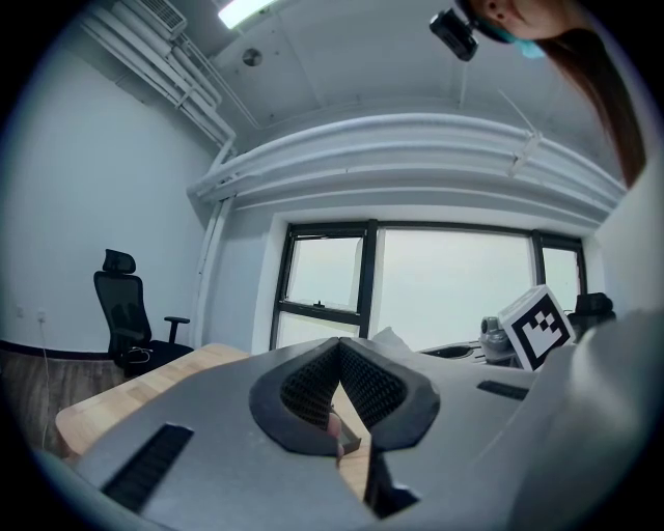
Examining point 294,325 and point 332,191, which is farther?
point 294,325

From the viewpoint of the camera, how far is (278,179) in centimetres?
117.8

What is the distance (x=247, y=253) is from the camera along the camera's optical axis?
1.47 m

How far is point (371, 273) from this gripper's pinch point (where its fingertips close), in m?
1.21

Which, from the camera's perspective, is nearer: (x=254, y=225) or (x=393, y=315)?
(x=393, y=315)

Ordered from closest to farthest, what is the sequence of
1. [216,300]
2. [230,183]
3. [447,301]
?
1. [447,301]
2. [230,183]
3. [216,300]

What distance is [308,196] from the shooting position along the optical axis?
1.36 meters

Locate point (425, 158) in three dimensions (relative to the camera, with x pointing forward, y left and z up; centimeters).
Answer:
(79.7, -57.8, 66.6)

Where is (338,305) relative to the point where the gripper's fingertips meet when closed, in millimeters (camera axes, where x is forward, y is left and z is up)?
(1278, -32, -331)

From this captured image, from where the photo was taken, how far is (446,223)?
3.864 feet

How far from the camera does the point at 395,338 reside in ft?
0.59

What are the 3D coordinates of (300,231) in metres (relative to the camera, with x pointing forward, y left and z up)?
(1.630, 0.363, 0.336)

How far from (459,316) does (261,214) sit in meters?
2.09

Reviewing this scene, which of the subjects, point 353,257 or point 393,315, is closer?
point 393,315

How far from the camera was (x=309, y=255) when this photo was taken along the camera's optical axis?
1.59 meters

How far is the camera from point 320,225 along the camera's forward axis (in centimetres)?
156.5

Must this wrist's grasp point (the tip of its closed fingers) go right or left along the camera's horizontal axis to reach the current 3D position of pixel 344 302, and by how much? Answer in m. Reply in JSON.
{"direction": "right", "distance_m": 0.087}

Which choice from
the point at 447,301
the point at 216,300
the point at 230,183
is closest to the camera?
the point at 447,301

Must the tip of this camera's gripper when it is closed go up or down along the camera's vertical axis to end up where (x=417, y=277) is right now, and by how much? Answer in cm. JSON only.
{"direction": "down", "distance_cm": 6.8}

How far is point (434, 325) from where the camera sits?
1.11 m

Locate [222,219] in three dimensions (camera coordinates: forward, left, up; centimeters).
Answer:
(146.8, 122.3, 48.1)

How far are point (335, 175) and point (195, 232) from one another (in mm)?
1797

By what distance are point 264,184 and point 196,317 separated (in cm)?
152.0

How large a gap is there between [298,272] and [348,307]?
62.9cm

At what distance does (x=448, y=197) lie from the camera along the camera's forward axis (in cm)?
95.3

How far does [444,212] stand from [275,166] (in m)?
1.38

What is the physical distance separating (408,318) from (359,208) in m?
0.99
